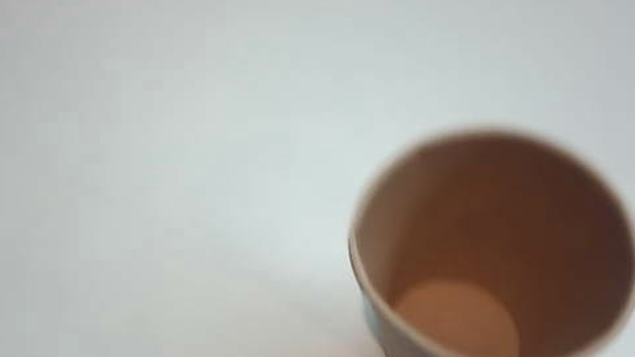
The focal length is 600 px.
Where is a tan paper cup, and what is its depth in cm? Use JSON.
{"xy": [496, 253], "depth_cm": 22.7}
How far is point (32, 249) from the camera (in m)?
0.30
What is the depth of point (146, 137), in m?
0.32
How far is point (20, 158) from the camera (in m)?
0.32
